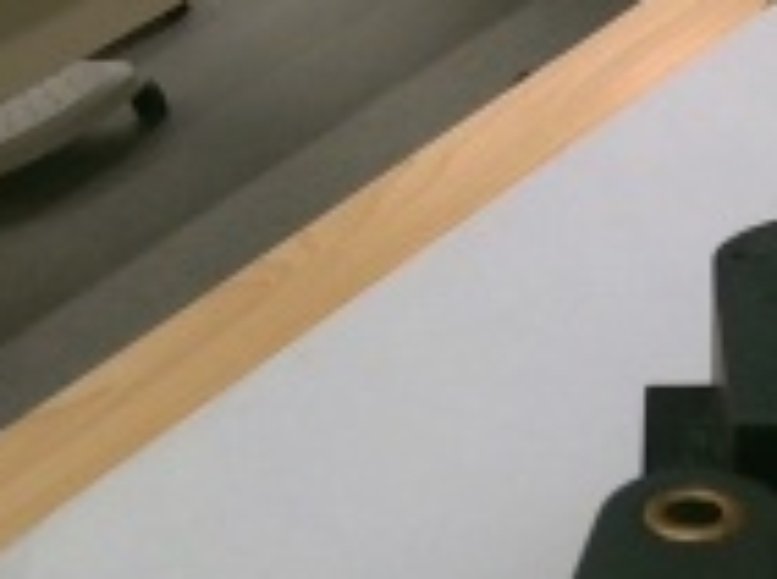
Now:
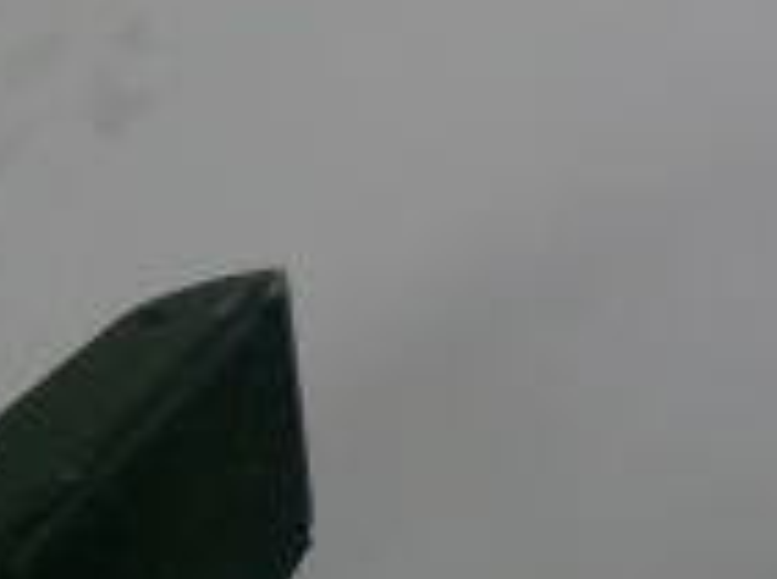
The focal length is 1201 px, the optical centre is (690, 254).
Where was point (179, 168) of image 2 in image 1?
out of view
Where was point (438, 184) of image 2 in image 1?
out of view
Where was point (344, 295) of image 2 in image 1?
out of view
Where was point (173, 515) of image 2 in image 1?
on the gripper
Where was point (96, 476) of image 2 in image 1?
on the gripper
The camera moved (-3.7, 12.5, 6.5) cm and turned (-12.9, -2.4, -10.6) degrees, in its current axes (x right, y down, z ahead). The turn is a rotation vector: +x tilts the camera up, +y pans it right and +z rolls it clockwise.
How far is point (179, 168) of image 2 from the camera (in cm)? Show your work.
In image 1: out of view, so can't triangulate
Depth by eye ≈ 21.9 cm
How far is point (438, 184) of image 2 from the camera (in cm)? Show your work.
In image 1: out of view, so can't triangulate
Depth by eye ≈ 20.8 cm
